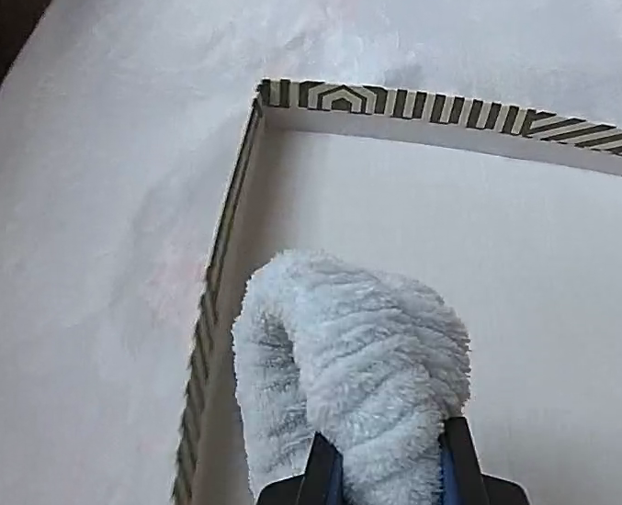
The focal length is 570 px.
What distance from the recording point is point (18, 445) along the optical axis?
0.206 m

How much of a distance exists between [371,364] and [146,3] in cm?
34.2

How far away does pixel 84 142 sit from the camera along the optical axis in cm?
30.2

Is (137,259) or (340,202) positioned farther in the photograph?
(340,202)

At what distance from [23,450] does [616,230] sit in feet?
1.030

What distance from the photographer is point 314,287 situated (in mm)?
111

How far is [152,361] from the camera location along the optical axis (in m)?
0.231

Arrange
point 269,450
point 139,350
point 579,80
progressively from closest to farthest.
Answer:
point 269,450
point 139,350
point 579,80

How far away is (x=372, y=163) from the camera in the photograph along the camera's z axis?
29.7 cm

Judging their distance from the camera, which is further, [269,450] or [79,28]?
[79,28]

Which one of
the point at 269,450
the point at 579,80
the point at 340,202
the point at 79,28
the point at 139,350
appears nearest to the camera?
the point at 269,450

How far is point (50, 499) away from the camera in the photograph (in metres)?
0.194

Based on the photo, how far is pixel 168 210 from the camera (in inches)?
10.89

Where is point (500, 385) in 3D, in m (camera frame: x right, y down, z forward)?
(0.080, 0.057, 0.227)

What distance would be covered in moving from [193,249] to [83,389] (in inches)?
3.29

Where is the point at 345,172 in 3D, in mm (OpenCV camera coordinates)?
(18, -42, 293)

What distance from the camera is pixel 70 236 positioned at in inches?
10.51

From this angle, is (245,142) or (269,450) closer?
(269,450)

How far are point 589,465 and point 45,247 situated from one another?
0.273m

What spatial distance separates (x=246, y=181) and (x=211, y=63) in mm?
109

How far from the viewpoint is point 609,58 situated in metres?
0.327

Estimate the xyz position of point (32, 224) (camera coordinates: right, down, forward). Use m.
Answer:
(-0.146, -0.016, 0.270)

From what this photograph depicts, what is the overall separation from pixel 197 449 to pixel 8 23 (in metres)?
0.479
